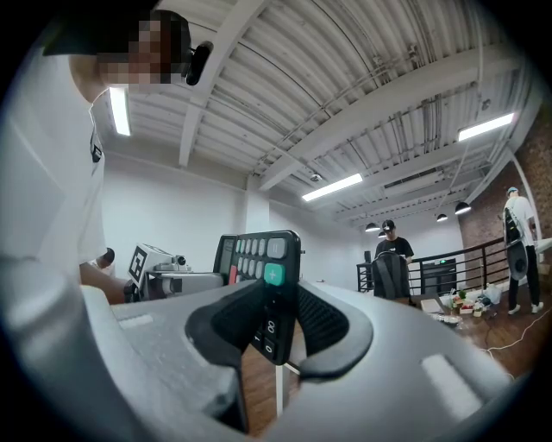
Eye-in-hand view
Distance of the calculator at (x=259, y=258) from the lens?
Answer:
0.4 feet.
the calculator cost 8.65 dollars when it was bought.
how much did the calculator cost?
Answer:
the calculator cost 8.65 dollars.
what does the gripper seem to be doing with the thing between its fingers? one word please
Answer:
grasping
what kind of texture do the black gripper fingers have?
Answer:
they have a ribbed texture with rows of ridges.
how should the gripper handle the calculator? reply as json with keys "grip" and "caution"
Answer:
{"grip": "hold it gently by its side edges", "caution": "avoid squeezing hard or pressing the buttons and screen"}
